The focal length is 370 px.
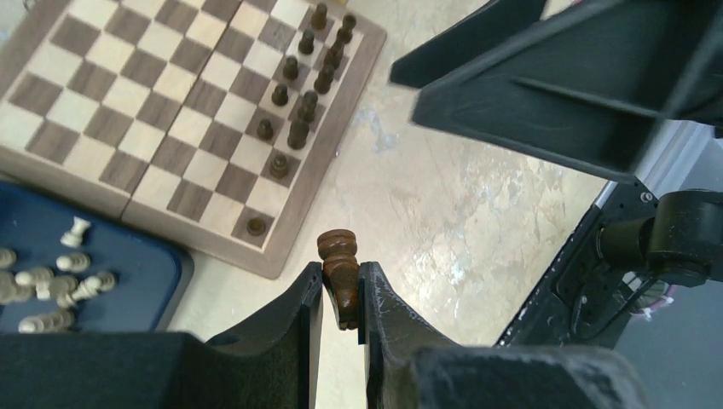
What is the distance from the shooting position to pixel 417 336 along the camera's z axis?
0.076 meters

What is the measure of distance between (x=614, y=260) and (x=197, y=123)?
1.576 ft

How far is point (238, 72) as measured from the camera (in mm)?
350

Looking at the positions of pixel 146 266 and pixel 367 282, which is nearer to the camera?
pixel 367 282

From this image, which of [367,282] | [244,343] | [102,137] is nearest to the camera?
[244,343]

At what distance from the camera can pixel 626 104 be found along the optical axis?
0.398ft

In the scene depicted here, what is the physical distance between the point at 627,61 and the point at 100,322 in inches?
15.89

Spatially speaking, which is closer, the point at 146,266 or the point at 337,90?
the point at 146,266

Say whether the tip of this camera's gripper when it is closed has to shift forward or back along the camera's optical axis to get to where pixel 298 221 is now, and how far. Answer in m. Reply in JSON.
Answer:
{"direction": "forward", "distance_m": 0.201}

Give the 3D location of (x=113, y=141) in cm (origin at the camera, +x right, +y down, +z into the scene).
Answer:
(-22.0, -5.8, 31.5)

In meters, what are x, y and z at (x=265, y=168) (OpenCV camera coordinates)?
(-0.096, -0.038, 0.346)

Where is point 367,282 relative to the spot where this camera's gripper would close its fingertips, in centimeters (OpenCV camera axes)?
(0.8, -0.1, -3.1)

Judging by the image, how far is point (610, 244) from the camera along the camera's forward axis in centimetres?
42.9

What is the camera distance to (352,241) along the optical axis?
14.8cm

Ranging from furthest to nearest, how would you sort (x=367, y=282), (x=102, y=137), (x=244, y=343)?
(x=102, y=137)
(x=367, y=282)
(x=244, y=343)

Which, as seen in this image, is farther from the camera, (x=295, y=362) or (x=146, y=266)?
(x=146, y=266)

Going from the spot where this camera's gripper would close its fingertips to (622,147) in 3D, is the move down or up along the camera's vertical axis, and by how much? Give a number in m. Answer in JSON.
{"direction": "up", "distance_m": 0.046}

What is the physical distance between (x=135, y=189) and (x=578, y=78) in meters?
0.334

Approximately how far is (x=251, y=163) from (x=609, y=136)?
0.949ft

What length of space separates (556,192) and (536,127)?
0.372 m

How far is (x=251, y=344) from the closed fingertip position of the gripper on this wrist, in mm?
82

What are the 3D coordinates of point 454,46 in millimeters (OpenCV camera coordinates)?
(49, -92, 207)

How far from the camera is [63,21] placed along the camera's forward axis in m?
0.317

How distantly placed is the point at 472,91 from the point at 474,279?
0.325m

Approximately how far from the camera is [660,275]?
1.175 feet

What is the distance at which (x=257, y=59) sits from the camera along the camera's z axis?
0.356 m

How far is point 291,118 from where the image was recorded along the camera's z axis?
1.175 feet
